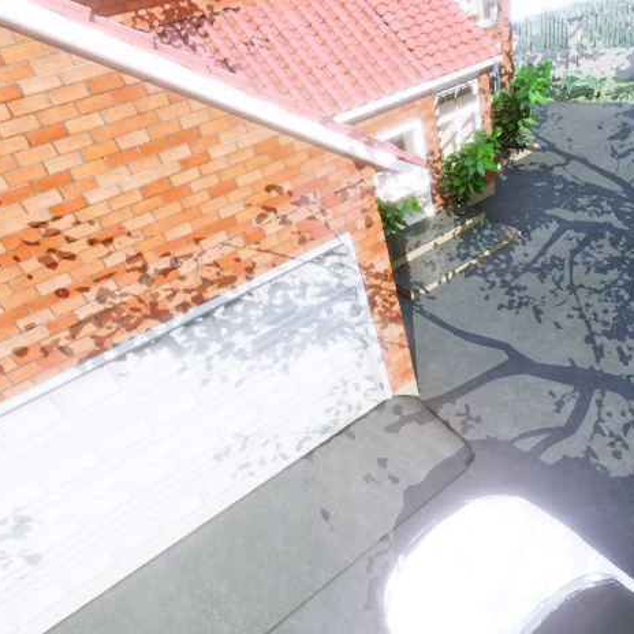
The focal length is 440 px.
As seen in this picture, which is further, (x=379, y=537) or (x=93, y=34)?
(x=379, y=537)

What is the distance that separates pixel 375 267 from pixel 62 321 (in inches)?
121

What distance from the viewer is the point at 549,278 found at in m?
7.59

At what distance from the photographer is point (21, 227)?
334cm

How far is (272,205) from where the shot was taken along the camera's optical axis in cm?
412

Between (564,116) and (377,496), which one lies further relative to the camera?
(564,116)

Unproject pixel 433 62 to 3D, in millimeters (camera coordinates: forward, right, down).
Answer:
(8404, 2407, -5230)

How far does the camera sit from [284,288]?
15.4ft

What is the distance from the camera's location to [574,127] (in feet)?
43.2

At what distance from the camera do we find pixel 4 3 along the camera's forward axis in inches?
101

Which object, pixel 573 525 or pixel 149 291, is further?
pixel 573 525

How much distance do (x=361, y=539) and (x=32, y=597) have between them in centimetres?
334

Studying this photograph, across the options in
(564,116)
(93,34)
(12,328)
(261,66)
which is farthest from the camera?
(564,116)

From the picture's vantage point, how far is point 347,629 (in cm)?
440

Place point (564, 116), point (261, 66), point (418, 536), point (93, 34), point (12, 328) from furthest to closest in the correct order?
point (564, 116) > point (261, 66) > point (418, 536) > point (12, 328) > point (93, 34)

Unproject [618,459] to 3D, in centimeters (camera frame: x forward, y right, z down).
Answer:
(478, 341, 160)

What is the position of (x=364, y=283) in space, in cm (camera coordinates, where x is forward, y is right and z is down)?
(503, 57, -40)

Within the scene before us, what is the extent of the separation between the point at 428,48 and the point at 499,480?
328 inches

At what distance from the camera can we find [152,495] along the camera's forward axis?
502cm

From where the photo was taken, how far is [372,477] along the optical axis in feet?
17.6

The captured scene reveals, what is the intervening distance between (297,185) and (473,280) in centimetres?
518

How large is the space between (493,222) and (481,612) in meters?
7.99

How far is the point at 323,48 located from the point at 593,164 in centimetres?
770
